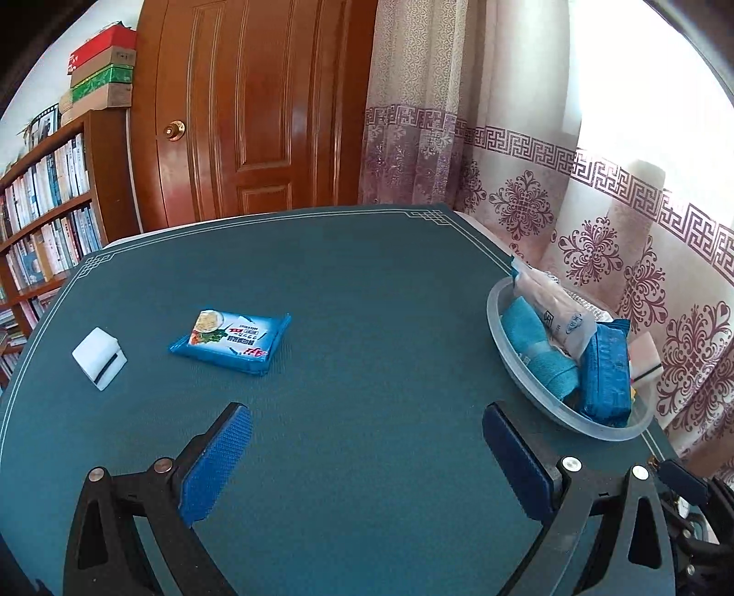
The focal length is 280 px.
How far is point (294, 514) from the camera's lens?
13.6 cm

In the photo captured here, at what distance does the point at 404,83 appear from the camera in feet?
1.362

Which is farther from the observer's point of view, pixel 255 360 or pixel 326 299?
pixel 326 299

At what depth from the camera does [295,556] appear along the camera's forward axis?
0.380 ft

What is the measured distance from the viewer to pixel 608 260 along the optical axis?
321 millimetres

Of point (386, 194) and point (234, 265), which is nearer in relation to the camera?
point (234, 265)

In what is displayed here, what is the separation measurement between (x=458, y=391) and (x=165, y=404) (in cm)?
23.8

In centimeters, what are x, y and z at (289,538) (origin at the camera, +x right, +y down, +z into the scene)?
(-4.6, 12.6, 12.4)

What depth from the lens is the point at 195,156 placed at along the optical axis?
688mm

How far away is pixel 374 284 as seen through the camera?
1.042 feet

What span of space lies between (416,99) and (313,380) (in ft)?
1.845

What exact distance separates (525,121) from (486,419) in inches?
20.88

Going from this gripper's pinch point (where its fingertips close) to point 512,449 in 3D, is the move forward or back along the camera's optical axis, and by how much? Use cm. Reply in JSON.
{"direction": "back", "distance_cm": 5.0}

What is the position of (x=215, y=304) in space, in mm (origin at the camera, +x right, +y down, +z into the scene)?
(-165, -19, 270)

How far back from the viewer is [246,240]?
377 mm

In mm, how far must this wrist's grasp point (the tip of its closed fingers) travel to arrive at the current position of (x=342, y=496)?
76

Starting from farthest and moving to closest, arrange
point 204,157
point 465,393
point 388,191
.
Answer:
1. point 204,157
2. point 388,191
3. point 465,393

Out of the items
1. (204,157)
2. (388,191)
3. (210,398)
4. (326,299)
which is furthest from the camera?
(204,157)

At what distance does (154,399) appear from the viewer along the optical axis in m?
0.177

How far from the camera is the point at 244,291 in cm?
29.0

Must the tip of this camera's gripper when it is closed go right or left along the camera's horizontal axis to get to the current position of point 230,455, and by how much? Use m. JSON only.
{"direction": "left", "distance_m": 0.051}

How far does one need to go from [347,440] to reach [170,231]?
479 millimetres

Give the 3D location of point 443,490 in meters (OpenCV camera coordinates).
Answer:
(0.048, 0.108, 0.155)

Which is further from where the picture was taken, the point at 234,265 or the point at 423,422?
the point at 234,265

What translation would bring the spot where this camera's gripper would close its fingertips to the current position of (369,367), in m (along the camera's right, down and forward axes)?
(0.000, 0.003, 0.098)

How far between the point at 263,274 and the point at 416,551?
0.313m

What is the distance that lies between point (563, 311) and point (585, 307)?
0.094ft
